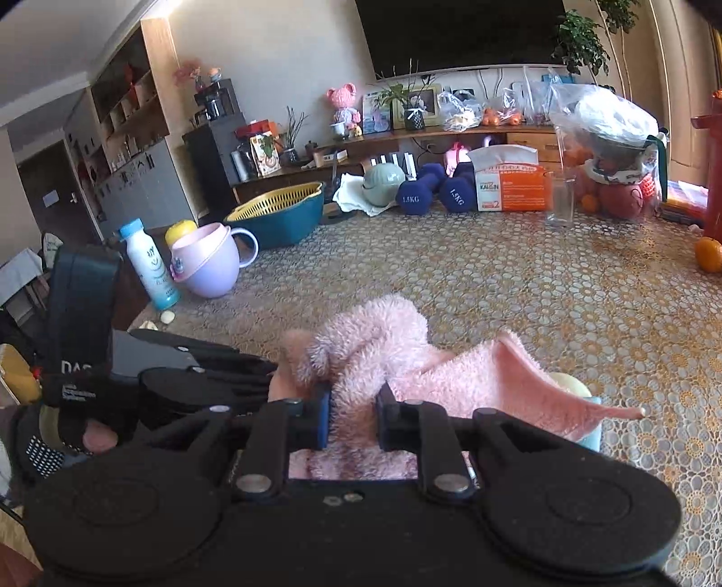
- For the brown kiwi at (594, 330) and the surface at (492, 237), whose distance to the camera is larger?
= no brown kiwi in view
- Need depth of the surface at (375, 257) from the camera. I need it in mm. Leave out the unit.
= 479
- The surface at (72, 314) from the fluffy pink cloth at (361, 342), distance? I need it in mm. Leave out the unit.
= 125
